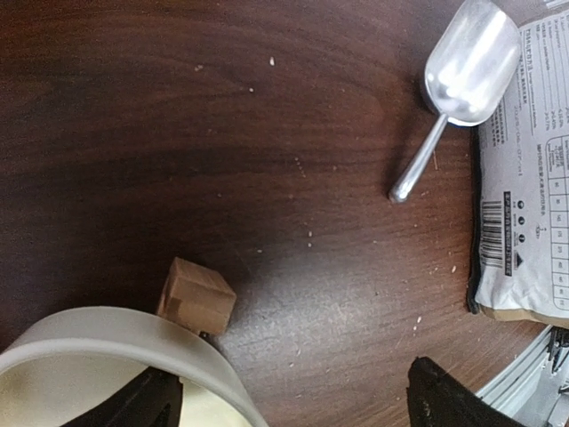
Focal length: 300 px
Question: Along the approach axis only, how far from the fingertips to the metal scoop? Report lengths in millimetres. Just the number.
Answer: 120

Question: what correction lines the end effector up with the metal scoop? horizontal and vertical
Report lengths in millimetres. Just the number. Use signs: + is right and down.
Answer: [+116, -120]

